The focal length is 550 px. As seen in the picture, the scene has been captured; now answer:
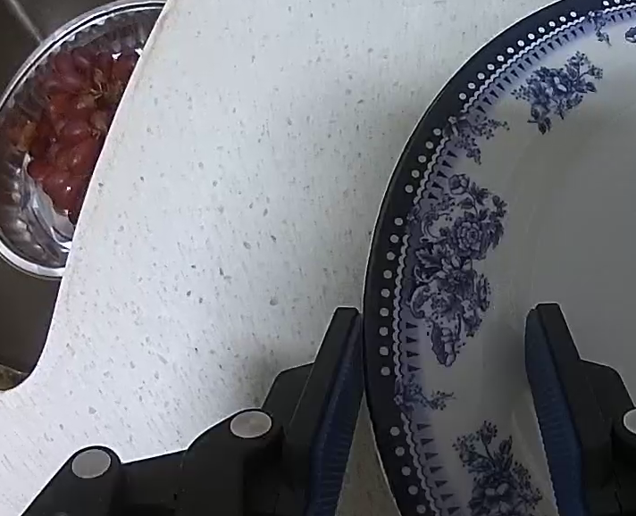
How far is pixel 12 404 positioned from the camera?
14.0cm

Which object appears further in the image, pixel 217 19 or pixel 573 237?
pixel 217 19

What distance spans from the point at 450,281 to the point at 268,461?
0.180 feet

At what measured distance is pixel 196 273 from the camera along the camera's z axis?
5.60 inches

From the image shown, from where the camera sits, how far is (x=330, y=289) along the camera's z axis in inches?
5.24

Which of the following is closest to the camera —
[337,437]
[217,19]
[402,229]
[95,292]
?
[337,437]

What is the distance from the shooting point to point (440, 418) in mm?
102

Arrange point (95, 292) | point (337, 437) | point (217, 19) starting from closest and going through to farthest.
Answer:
point (337, 437) < point (95, 292) < point (217, 19)

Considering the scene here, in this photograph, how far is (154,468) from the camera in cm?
8.3

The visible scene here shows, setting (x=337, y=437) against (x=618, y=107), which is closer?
(x=337, y=437)

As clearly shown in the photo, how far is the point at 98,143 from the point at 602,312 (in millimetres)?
314

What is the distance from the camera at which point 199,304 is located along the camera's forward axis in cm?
13.9

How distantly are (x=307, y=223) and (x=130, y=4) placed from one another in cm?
35.6

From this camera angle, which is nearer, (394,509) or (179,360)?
(394,509)

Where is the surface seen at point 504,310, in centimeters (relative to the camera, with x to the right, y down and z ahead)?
(3.9, 1.2, 11.2)

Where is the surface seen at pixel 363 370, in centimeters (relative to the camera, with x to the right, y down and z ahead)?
(0.8, 2.3, 10.8)

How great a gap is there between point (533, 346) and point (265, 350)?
2.45 inches

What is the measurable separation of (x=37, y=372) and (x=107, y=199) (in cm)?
5.5

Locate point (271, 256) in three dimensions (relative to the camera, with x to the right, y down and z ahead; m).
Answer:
(-0.012, 0.000, 0.140)

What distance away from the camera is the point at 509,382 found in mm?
106

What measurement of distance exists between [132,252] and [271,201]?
4.3 centimetres

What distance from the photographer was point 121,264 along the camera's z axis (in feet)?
0.486

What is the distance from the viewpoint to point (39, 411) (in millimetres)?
138
